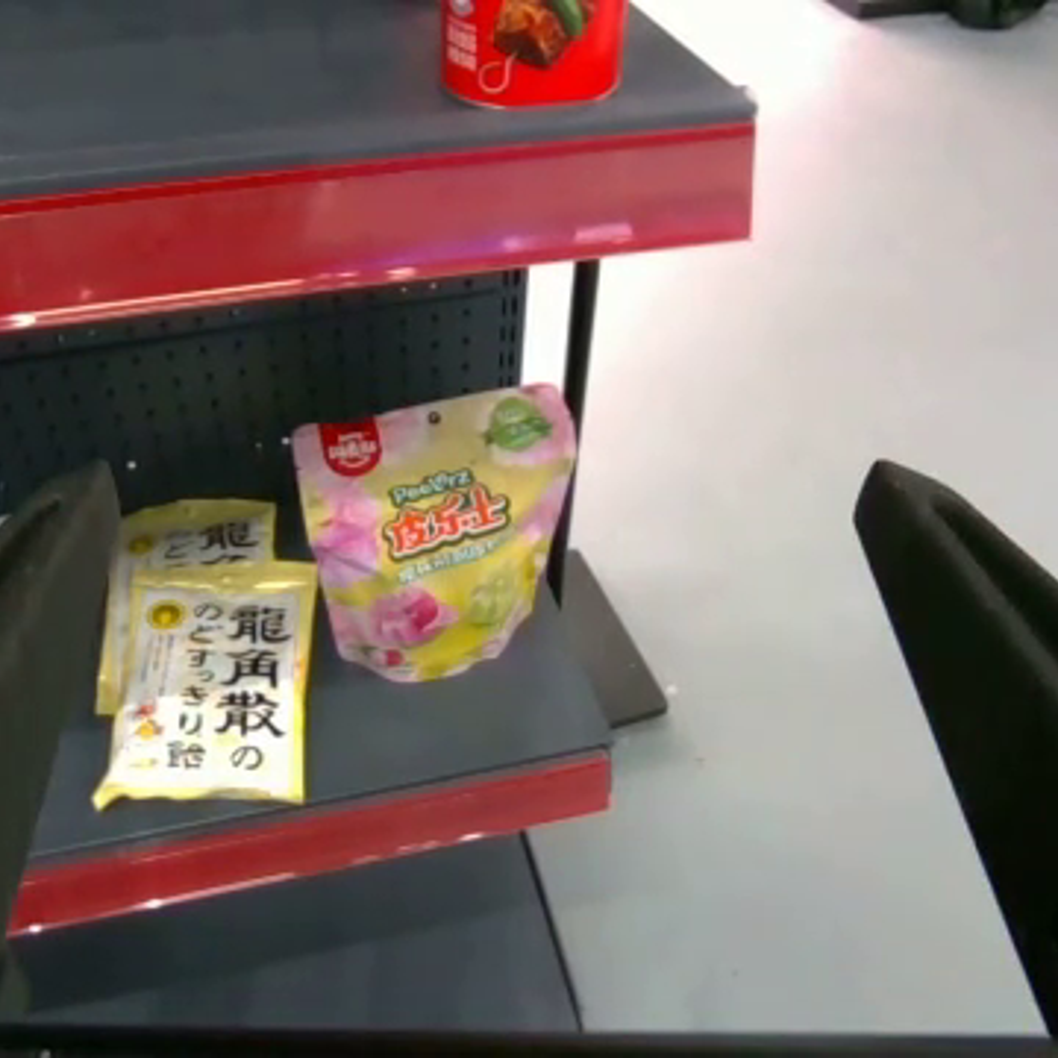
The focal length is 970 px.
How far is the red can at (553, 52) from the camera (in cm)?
33.6
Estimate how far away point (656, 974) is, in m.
1.03
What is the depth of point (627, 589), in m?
1.41
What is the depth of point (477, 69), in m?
0.33
